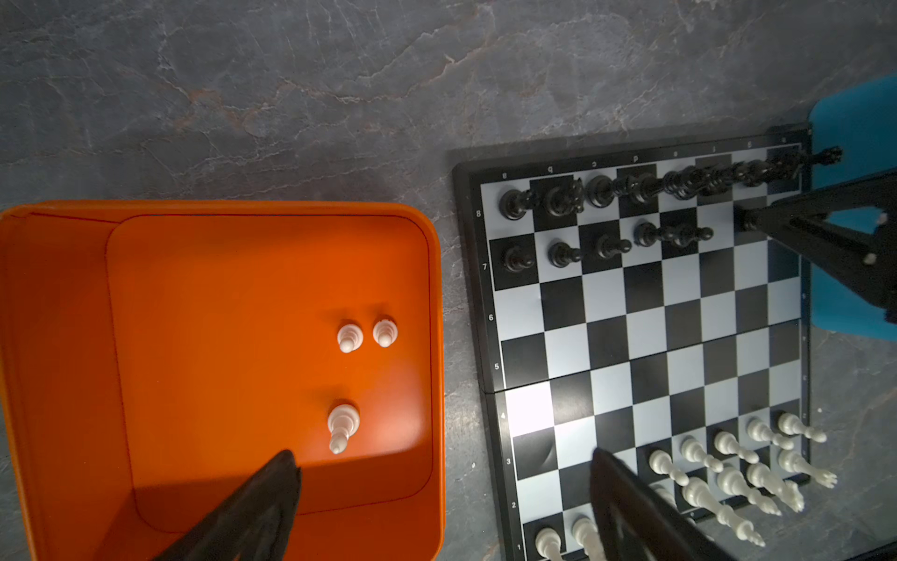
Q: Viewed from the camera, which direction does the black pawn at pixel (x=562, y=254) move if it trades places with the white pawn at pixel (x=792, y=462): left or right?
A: right
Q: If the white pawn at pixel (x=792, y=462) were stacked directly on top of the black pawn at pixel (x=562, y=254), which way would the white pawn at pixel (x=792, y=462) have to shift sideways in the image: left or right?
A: left
